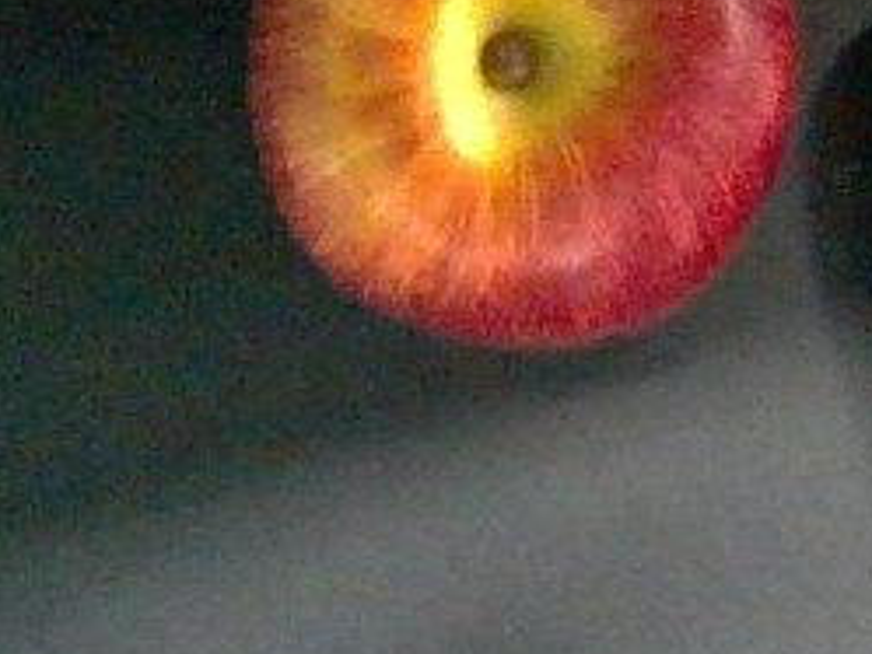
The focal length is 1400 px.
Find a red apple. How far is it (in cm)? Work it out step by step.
Location: (523, 8)
Opposite edges: (253, 57), (796, 57)
Apparent size = 796 - 253 = 543 px
Real size ≈ 7.1 cm
Distance from the camera = focal length · real size / apparent size = 1400 · 7.1 / 543 = 18.3 cm
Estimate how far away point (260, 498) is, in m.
0.239
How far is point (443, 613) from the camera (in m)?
0.241
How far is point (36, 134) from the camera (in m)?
0.235
